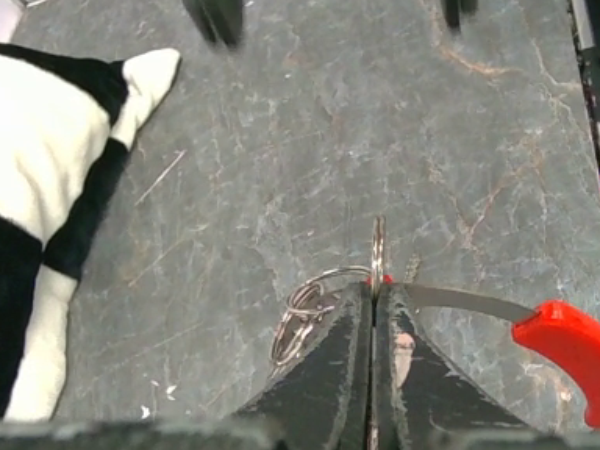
Prompt: Which of the two, pixel (x=567, y=402) or pixel (x=453, y=400), is further from the camera?
Response: pixel (x=567, y=402)

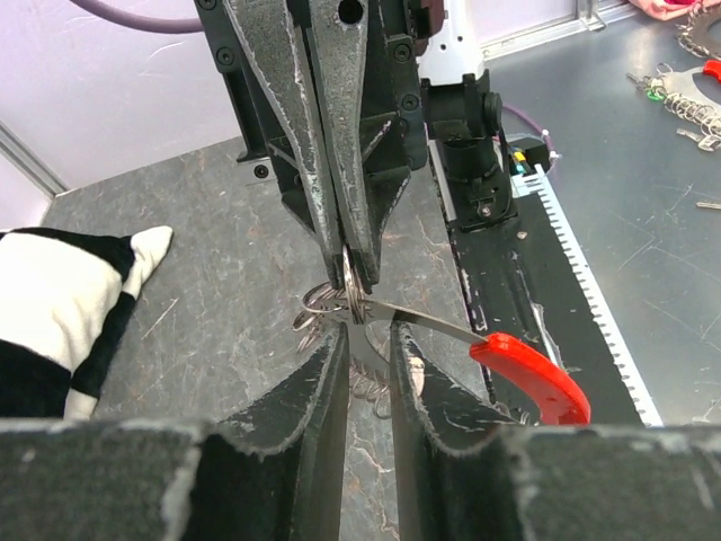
Prompt: Which of the two, pixel (x=67, y=205) or pixel (x=569, y=188), is further from the camera?
Response: pixel (x=67, y=205)

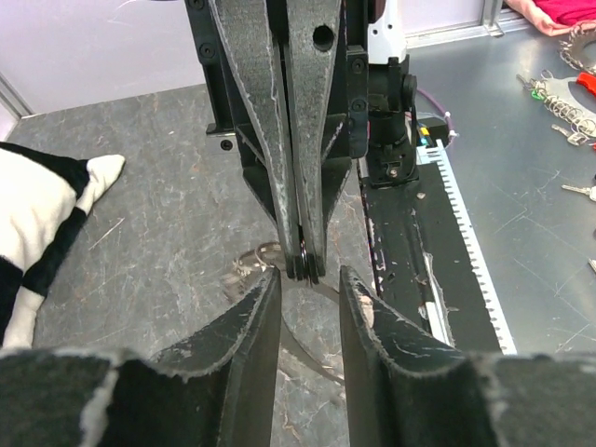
Prompt: Which of the two, pixel (x=595, y=144) or pixel (x=122, y=74), is further from the camera?
Response: pixel (x=122, y=74)

